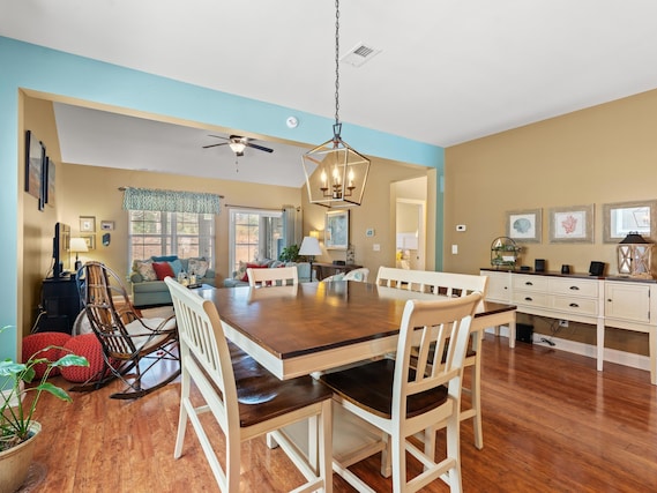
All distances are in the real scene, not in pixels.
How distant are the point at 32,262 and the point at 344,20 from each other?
3870 mm

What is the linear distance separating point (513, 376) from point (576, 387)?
0.44m

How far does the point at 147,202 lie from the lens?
6513mm

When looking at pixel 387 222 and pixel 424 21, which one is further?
pixel 387 222

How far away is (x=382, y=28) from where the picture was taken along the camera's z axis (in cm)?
216

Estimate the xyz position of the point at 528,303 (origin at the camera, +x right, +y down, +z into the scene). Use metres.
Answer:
(2.08, 0.59, 3.59)

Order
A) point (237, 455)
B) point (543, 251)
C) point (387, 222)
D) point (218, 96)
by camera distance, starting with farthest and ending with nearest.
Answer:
point (387, 222) > point (543, 251) > point (218, 96) > point (237, 455)

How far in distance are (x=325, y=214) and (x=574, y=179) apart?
15.7 ft

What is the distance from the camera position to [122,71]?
2.57m

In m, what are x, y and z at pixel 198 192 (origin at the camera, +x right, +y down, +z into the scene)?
(-2.85, -1.18, 7.14)

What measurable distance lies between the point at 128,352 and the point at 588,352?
426cm

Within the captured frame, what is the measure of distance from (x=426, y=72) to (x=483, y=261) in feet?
8.49

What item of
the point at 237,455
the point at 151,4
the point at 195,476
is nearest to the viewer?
the point at 237,455

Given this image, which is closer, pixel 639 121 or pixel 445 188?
pixel 639 121

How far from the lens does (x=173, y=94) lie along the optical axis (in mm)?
2796

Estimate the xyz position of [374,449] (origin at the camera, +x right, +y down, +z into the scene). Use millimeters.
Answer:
(216, 968, 1602)

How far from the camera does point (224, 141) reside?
593 centimetres

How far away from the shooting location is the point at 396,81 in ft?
9.43

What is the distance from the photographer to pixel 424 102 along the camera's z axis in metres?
3.30

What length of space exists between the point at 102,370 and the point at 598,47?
4.41 metres

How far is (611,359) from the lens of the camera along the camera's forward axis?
336 cm

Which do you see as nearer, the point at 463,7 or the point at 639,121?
the point at 463,7

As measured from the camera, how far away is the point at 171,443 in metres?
1.85
